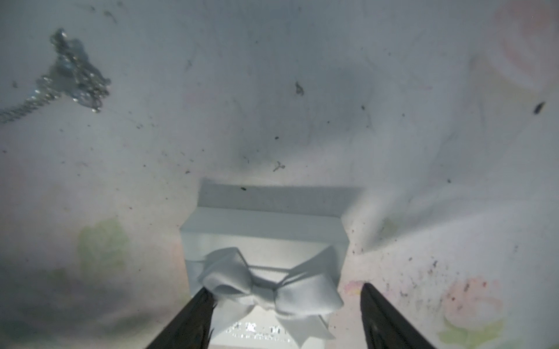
Question: What is the white box at [266, 236]'s position relative to the fingertips, in the tool frame?
Answer: Left 0.7 cm, up 2.9 cm, forward 0.4 cm.

Question: The satin bow at [269, 286]: how far above or below the gripper axis, as the wrist camera sees it?
Answer: Up 0.7 cm.

Question: What's the lateral misalignment of the satin bow at [269, 286] relative to the jaws?
Answer: Left 0.7 cm.

